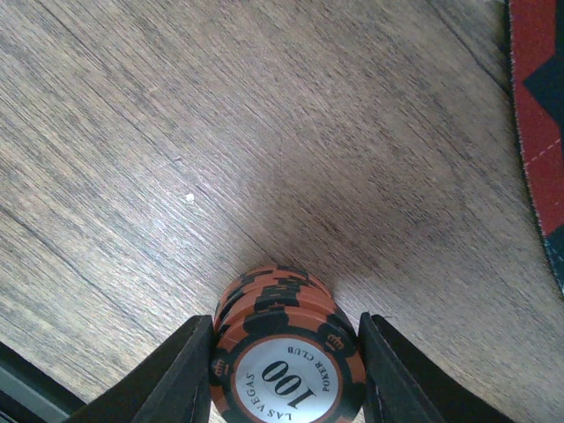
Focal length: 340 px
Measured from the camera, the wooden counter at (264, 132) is 106 mm away.
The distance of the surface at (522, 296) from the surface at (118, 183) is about 139 mm.
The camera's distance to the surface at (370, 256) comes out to 113 mm.
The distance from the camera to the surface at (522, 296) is 114 mm.
